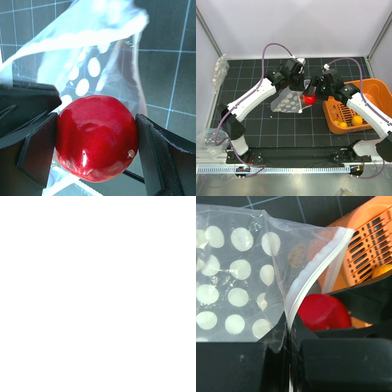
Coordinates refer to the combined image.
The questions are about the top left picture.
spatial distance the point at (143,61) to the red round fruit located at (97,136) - 0.243m
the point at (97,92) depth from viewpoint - 0.395m
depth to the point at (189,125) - 0.291m
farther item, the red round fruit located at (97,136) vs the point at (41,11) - the point at (41,11)
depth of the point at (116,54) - 0.345m
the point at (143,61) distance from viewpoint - 0.314m
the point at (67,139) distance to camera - 0.119m
